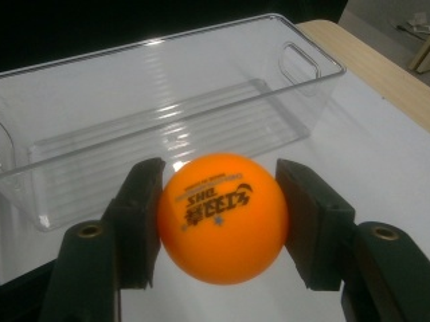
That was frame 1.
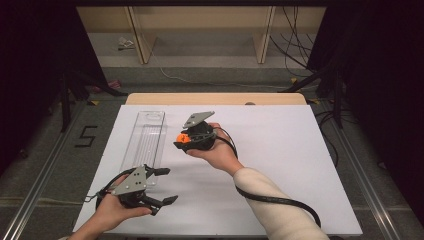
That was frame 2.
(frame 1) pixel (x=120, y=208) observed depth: 2.3 inches
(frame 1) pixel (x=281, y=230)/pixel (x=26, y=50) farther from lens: Pixel (x=26, y=50)
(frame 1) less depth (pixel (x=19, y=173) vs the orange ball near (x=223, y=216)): The orange ball near (x=223, y=216)
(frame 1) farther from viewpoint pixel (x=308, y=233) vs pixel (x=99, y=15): Pixel (x=99, y=15)
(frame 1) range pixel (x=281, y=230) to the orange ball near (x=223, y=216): 0.7 inches
